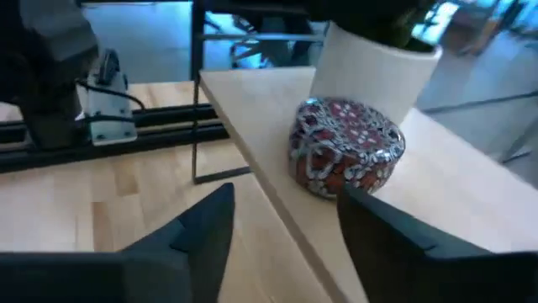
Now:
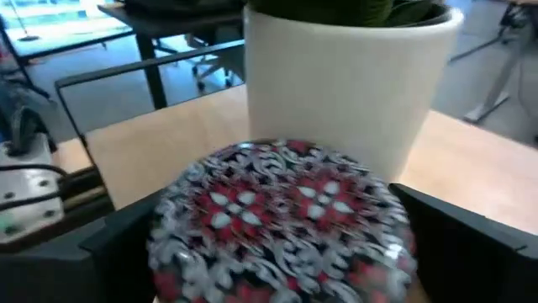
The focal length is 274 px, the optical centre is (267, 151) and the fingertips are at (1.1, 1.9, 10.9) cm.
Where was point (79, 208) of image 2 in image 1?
[148, 136]
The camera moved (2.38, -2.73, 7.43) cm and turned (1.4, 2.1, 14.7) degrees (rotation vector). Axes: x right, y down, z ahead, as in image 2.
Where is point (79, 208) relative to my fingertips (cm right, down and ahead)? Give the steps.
Match in image 1: (148, 136)
Lens distortion: small
Corrected for the turn = (148, 136) rotated by (-1.4, -2.1, -14.7) degrees = (137, 175)
Parallax in x = 137 - 79 = 58 px
Pixels from centre = 137 - 267 = -130 px
Depth = (focal length * move right - pixels from centre * move ahead) / parallax = (274 * 2.38 - (-130) * 7.43) / 58 = (652.12 - (-965.9)) / 58 = 1618.02 / 58 = 27.9 cm
Right of the camera ~ -19.4 cm
Down from the camera ~ 5.8 cm
From the fingertips = (right, down, depth) - fingertips = (-19.4, 5.8, 27.9) - (1.1, 1.9, 10.9) = (-20.5, 3.9, 17.0) cm
Between the fingers? no
